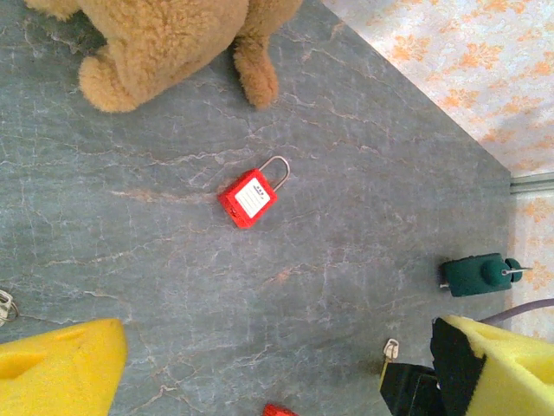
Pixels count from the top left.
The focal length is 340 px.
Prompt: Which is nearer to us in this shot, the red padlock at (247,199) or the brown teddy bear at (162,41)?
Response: the brown teddy bear

